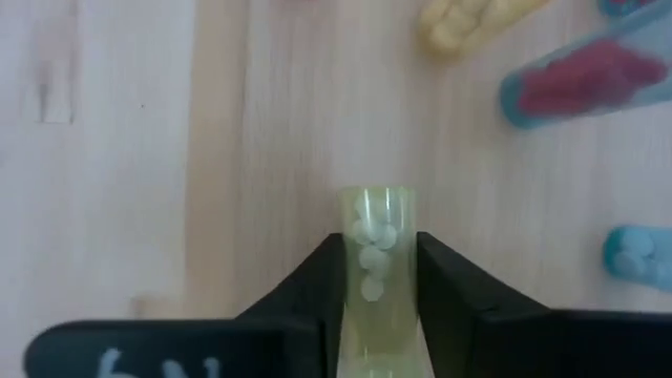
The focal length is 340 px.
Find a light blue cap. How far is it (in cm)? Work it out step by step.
Pixel: (635, 257)
Opposite edges: (637, 226), (637, 282)
Apparent span = 282 − 226 = 56 px
True span ≈ 2.1 cm
Depth = focal length × true span ÷ apparent span = 340 × 2.1 ÷ 56 = 12.8 cm
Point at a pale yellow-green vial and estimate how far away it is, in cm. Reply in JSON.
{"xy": [379, 267], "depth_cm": 9.7}
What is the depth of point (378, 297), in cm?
9.7
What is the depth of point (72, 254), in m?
0.138
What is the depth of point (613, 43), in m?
0.083
